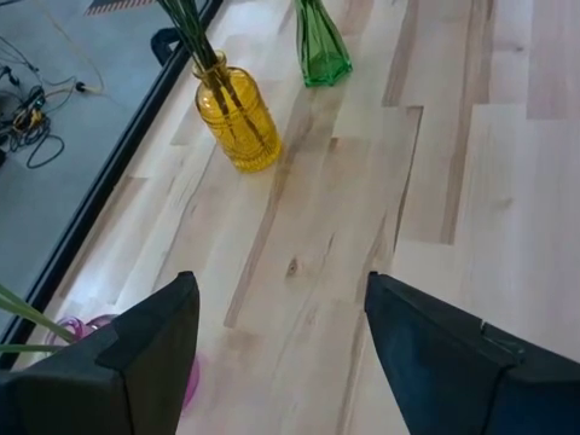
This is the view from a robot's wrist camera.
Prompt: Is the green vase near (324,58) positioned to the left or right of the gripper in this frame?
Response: Right.

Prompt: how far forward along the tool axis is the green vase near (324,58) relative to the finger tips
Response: 15.2 inches.

